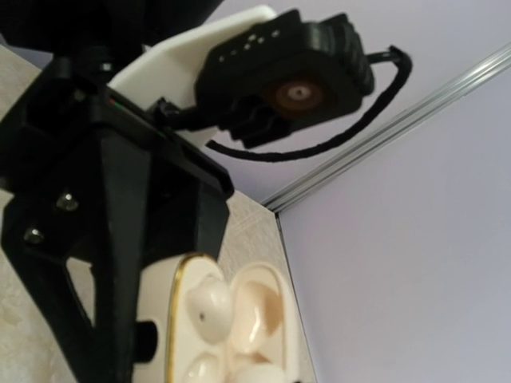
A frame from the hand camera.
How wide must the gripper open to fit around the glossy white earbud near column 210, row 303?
0.5 inches
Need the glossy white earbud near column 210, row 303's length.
0.6 inches
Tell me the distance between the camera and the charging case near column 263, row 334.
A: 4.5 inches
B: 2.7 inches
A
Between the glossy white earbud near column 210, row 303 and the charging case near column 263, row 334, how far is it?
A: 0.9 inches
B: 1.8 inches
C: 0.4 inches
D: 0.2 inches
A
